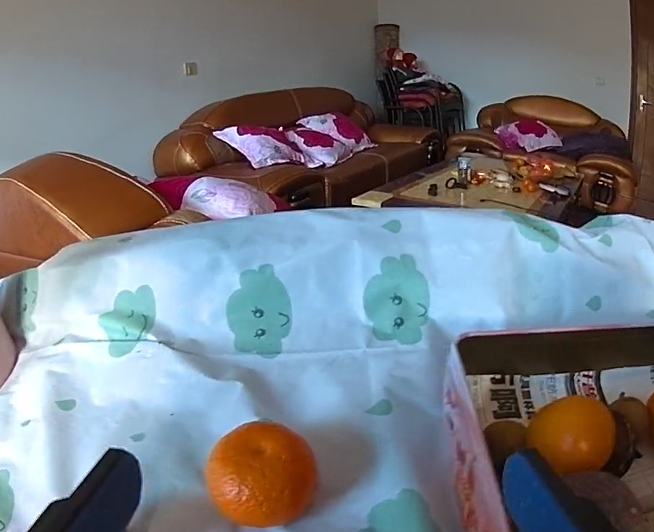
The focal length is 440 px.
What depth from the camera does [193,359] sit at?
0.844ft

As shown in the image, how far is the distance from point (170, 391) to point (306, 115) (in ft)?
10.15

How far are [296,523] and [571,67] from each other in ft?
14.70

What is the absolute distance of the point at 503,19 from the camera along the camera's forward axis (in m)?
3.56

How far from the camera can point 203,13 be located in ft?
8.33

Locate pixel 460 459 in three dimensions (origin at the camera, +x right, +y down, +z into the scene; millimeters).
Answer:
(56, 78, 163)

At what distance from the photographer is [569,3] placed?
10.343 feet

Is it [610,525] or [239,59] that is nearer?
[610,525]

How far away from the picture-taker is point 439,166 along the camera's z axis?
7.196 ft

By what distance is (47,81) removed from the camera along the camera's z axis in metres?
1.82

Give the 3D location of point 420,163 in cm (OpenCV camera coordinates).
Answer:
(71.0, -79.6, 326.7)

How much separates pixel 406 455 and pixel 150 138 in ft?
8.76

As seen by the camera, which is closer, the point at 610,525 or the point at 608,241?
the point at 610,525

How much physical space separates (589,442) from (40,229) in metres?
1.28

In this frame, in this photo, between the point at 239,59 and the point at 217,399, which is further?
the point at 239,59

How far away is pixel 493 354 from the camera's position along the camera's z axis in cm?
21.0

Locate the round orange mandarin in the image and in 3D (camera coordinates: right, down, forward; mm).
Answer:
[260,472], at (-26, 79, 153)

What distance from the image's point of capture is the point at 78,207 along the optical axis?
3.283ft
